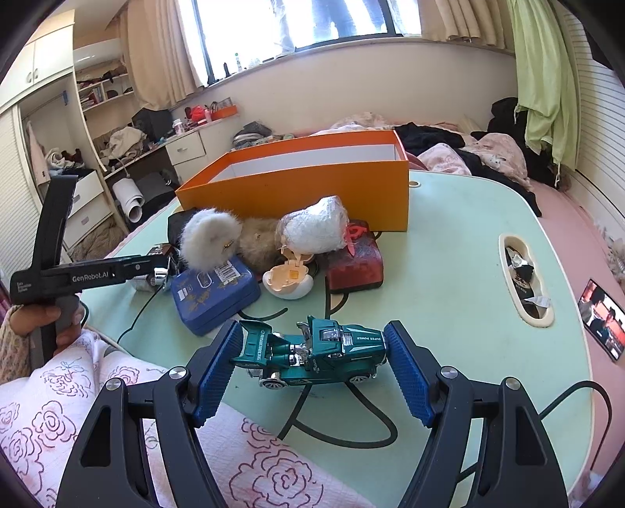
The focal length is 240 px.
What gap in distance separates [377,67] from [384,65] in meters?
0.039

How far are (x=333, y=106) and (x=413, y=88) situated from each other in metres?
0.450

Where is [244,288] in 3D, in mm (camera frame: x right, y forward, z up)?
(-33, 122, -13)

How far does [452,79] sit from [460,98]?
109 mm

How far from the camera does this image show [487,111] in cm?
81.9

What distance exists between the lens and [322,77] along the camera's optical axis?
3.297 feet

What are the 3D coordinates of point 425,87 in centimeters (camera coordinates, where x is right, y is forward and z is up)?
(60.0, 87.4, 89.7)

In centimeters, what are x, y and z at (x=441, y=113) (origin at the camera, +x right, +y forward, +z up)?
(70.1, 94.1, 78.9)

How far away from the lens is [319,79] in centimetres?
101.6

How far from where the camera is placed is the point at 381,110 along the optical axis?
1.046m

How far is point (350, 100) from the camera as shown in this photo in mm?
1059

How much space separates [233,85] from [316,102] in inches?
20.95

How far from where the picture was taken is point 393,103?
100.0 centimetres

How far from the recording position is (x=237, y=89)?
1128 millimetres

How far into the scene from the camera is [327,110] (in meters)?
1.131

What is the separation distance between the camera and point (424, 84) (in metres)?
0.866
